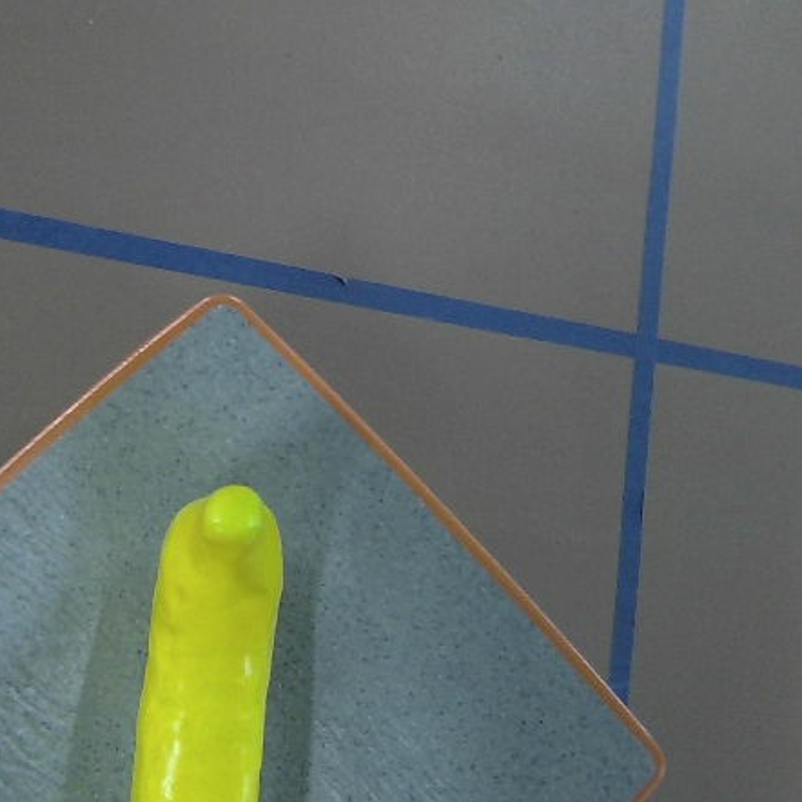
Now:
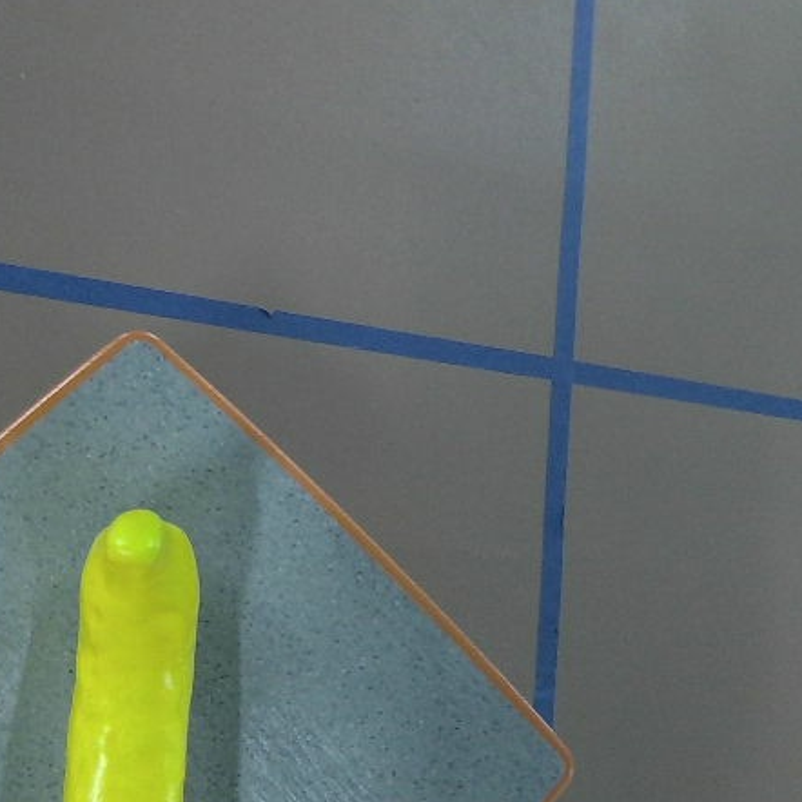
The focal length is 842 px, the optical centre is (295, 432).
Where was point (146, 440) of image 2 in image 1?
[225, 411]
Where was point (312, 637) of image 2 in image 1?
[392, 623]
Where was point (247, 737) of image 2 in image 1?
[319, 725]
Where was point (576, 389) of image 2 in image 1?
[659, 368]
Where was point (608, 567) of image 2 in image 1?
[688, 555]
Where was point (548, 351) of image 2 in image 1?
[632, 327]
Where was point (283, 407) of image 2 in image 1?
[356, 380]
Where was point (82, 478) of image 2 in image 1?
[158, 450]
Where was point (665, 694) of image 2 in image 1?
[742, 689]
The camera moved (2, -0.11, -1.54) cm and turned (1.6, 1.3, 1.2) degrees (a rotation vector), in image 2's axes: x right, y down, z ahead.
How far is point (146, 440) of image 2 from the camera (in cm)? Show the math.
In image 1: (225, 411)
Lens distortion: small
Corrected for the turn = (225, 411) rotated by (-1.6, -1.3, -1.2) degrees = (206, 436)
Shift in x = 206 - 146 = 60 px
Pixels from centre = 206 - 295 = -89 px
Depth = (focal length · move right - pixels from centre · move ahead) / shift = (842 · 2 - (-89) · (-1.54)) / 60 = (1684 - 137.06) / 60 = 1546.94 / 60 = 25.8 cm
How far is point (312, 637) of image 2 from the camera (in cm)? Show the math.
In image 1: (392, 623)
Lens distortion: small
Corrected for the turn = (392, 623) rotated by (-1.6, -1.3, -1.2) degrees = (378, 646)
Shift in x = 378 - 312 = 66 px
Pixels from centre = 378 - 295 = 83 px
Depth = (focal length · move right - pixels from centre · move ahead) / shift = (842 · 2 - 83 · (-1.54)) / 66 = (1684 - (-127.82)) / 66 = 1811.82 / 66 = 27.5 cm
